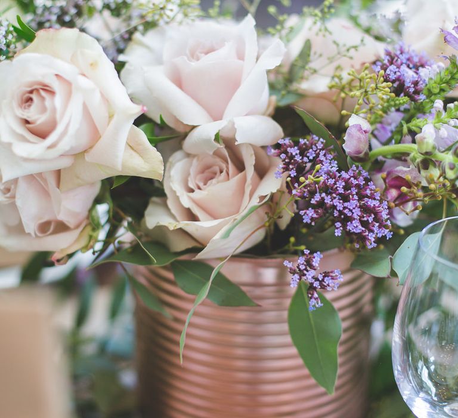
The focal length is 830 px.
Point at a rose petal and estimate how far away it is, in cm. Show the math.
Position in the image: (130, 165)
Opposite edges: (61, 178), (159, 153)
Size in pixels = sqrt((159 - 61)^2 + (178 - 153)^2) = 101 px
Physical size: about 3.9 cm
Distance = focal length * physical size / size in pixels = 830 * 3.9 / 101 = 32.0 cm
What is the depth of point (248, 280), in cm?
35.7
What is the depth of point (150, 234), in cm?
36.0
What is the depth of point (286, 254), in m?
0.353
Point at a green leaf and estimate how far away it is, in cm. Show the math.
Position in the image: (315, 336)
Opposite edges: (301, 281), (331, 392)
Size in pixels = sqrt((331 - 301)^2 + (392 - 281)^2) = 115 px
Physical size: about 4.9 cm
Distance = focal length * physical size / size in pixels = 830 * 4.9 / 115 = 35.4 cm
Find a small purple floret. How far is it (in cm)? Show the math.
Position in the image: (313, 276)
Opposite edges: (297, 259), (330, 290)
Size in pixels = sqrt((330 - 297)^2 + (290 - 259)^2) = 45 px
Physical size: about 1.7 cm
Distance = focal length * physical size / size in pixels = 830 * 1.7 / 45 = 31.4 cm
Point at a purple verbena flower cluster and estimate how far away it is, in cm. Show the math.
Position in the image: (333, 191)
Opposite edges: (279, 144), (388, 238)
Size in pixels = sqrt((388 - 279)^2 + (238 - 144)^2) = 144 px
Physical size: about 5.4 cm
Distance = focal length * physical size / size in pixels = 830 * 5.4 / 144 = 31.1 cm
